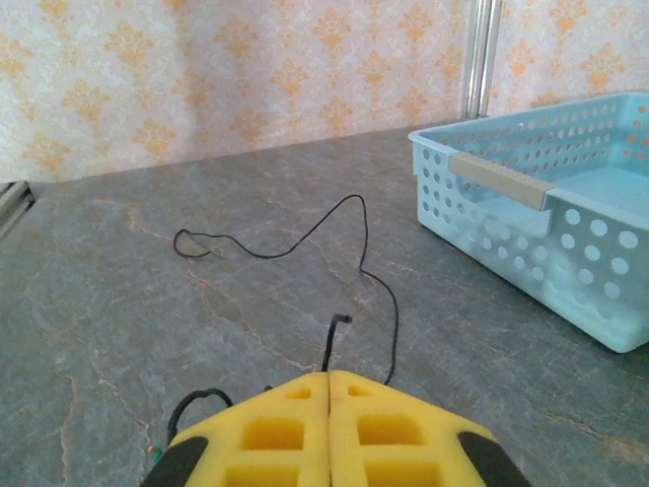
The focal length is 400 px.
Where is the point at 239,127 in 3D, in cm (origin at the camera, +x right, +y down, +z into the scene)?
(-13.9, -17.6, 61.7)

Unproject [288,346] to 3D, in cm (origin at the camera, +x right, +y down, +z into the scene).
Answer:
(-2.5, 6.5, 24.3)

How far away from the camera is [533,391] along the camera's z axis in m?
0.203

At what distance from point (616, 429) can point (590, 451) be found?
0.020 m

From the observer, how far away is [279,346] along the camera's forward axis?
244mm

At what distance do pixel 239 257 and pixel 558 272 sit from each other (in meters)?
0.236

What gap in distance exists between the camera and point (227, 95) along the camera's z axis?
591 millimetres

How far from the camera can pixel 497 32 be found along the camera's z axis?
2.110ft

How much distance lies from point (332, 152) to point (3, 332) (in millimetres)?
423

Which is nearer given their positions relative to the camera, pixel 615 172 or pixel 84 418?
pixel 84 418

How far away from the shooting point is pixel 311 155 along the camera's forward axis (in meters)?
0.568

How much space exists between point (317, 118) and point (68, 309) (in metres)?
0.472

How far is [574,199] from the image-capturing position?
20.1 centimetres

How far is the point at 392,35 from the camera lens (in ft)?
2.049

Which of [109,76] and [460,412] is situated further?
[109,76]

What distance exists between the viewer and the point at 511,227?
9.98 inches

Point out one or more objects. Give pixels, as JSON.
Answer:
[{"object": "black cable", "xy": [302, 239]}]

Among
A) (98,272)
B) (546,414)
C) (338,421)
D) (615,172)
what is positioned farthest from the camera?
(615,172)
